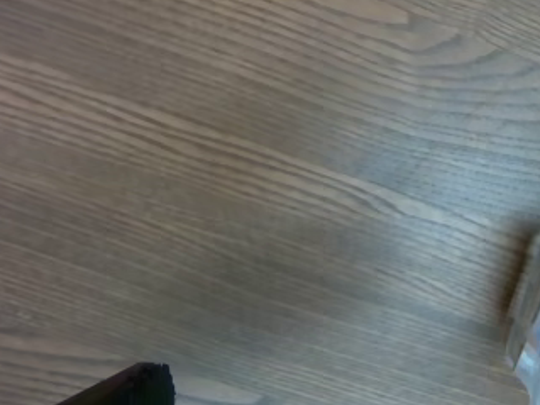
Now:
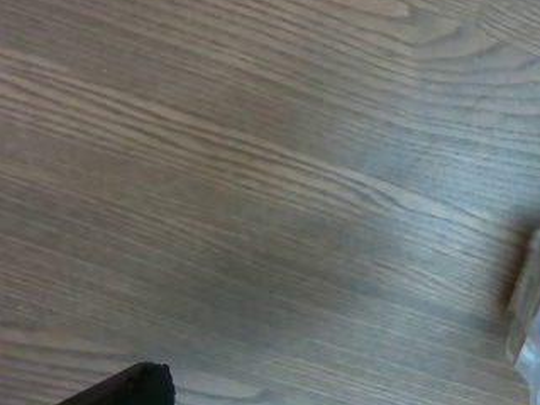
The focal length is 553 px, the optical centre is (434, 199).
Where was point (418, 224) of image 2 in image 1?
[418, 230]
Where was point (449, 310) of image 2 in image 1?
[448, 316]
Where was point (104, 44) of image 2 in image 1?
[104, 52]
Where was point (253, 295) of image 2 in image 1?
[252, 301]
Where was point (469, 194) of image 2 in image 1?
[468, 200]
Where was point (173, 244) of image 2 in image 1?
[173, 251]
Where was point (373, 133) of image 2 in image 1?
[372, 139]
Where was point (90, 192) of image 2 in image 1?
[90, 198]
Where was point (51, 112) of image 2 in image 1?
[52, 119]
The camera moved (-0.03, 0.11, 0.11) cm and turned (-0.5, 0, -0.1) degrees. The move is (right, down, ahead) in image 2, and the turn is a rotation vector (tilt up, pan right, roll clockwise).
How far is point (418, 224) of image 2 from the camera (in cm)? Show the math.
Same point in image 1: (418, 230)
Lens distortion: small
Corrected for the turn = (418, 230) rotated by (0.5, 0, 0.1) degrees = (418, 225)
Parallax in y = 225 − 224 = 1 px, too small to triangulate
Estimated depth ≈ 38.9 cm
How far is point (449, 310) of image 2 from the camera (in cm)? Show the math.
Same point in image 1: (448, 316)
Lens distortion: small
Corrected for the turn = (448, 316) rotated by (0.5, 0, 0.1) degrees = (448, 311)
Parallax in x = 448 − 449 = -1 px, too small to triangulate
Estimated depth ≈ 39.4 cm
